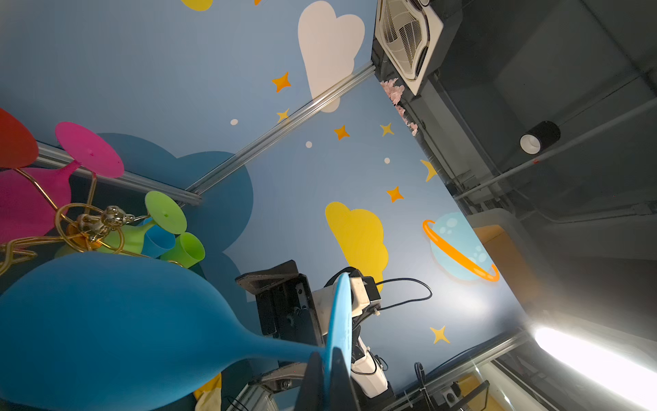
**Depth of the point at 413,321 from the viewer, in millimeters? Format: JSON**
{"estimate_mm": 826}

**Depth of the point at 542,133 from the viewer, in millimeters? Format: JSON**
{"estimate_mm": 1611}

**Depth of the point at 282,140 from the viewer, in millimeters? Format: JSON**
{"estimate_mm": 915}

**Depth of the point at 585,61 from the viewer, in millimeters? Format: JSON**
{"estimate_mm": 1924}

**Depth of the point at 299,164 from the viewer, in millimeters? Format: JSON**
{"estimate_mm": 904}

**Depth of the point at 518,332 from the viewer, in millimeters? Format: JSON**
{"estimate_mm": 751}

